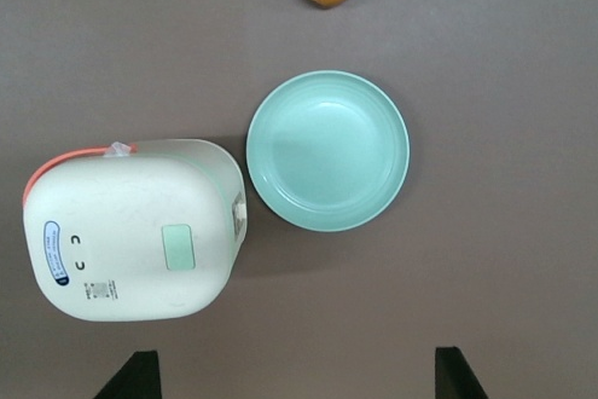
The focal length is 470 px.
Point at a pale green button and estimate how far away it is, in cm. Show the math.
Position in the image: (176, 236)
Edges: (175, 225), (181, 270)
Apparent size = √((181 − 175)² + (270 − 225)²) = 45 px
Real size ≈ 4.3 cm
Distance from the camera = focal length × real size ÷ apparent size = 470 × 4.3 ÷ 45 = 44.9 cm
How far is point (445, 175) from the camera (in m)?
0.603
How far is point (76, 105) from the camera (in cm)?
58.1
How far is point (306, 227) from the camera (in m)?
0.595
